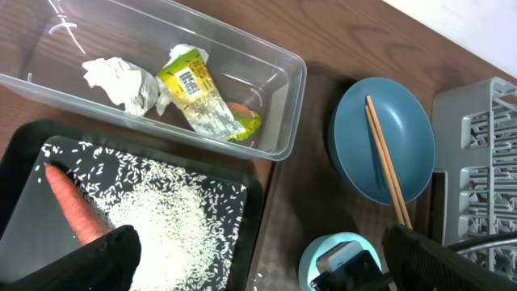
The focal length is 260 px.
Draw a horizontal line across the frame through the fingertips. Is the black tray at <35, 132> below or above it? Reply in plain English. In the frame, the black tray at <35, 132> is above the fingertips.
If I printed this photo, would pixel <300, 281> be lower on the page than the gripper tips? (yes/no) Yes.
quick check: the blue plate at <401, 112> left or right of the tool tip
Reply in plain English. Measured against the claw, the blue plate at <401, 112> lies right.
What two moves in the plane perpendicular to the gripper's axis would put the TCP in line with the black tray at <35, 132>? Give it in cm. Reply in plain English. To line the gripper up with the black tray at <35, 132> in its own frame, it should move 25.3 centimetres left and 4.3 centimetres down.
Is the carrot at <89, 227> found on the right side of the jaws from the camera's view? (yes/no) no
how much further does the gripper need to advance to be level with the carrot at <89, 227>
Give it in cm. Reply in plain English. Counting only the direction the gripper points, the carrot at <89, 227> is ahead of the jaw tips by 14.0 centimetres.
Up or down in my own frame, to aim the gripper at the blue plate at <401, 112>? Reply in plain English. In the gripper's own frame, the vertical direction toward the blue plate at <401, 112> is down.
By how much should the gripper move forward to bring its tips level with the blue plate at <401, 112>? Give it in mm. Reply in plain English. The approach depth from the fingertips to the blue plate at <401, 112> is about 367 millimetres.
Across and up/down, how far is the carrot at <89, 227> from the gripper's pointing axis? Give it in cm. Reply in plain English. To line the gripper up with the carrot at <89, 227> in its own frame, it should move 18.2 centimetres left and 12.8 centimetres down.
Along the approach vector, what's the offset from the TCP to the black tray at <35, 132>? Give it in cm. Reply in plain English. Along where the gripper points, the separation between its tips and the black tray at <35, 132> is 19.7 centimetres.
